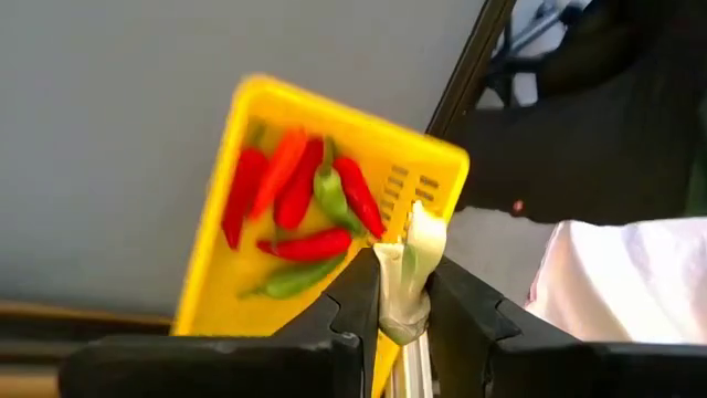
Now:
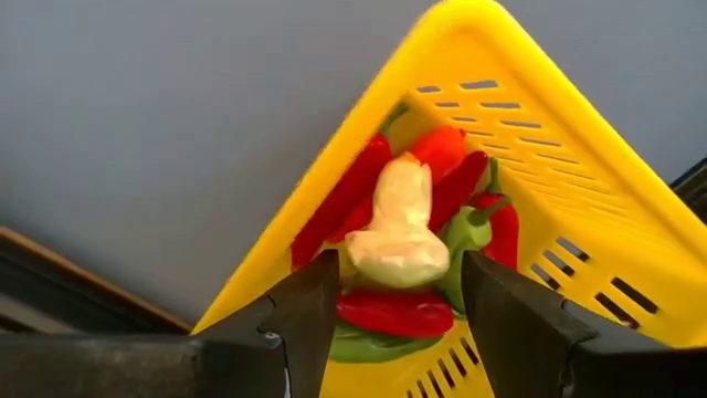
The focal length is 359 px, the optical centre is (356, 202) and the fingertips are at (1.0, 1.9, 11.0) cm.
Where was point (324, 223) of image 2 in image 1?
[239, 211]
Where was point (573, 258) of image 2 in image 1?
[401, 175]
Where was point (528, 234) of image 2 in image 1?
[372, 171]
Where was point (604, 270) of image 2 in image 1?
[415, 174]
